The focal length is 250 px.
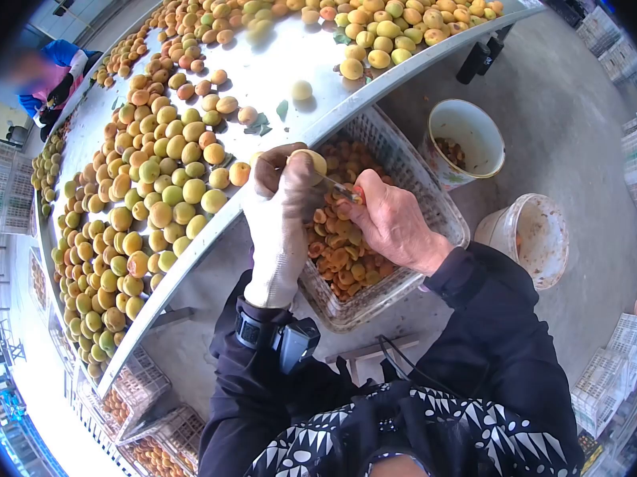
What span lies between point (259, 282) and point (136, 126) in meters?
0.47

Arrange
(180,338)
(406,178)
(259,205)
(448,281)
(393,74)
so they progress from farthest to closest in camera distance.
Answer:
(180,338) → (406,178) → (393,74) → (448,281) → (259,205)

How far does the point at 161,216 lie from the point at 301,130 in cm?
26.2

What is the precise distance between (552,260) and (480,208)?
0.30 meters

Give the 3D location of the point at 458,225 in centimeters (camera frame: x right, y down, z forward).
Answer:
(29.3, -3.1, 45.7)

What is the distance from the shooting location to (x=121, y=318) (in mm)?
368

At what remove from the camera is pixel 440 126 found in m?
0.63

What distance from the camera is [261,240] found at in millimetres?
229

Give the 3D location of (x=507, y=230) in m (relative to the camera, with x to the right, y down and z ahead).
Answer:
(0.467, -0.029, 0.478)

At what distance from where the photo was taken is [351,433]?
180 millimetres

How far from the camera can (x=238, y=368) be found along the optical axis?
239 mm

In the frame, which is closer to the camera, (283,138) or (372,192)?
(372,192)

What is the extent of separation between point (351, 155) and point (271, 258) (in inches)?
20.51

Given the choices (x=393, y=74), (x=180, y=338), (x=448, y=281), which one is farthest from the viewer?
(x=180, y=338)

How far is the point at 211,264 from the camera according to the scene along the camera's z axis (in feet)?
2.48

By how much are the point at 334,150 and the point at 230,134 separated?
0.37 meters

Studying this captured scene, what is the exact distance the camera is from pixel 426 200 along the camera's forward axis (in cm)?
52.9

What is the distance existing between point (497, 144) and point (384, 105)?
0.38 m

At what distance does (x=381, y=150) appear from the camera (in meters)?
0.59

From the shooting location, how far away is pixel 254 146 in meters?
0.37

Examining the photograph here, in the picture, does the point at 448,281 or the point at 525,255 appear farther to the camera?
the point at 525,255

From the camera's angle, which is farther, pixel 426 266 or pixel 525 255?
pixel 525 255

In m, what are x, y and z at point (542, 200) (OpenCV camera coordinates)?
(0.627, -0.122, 0.466)
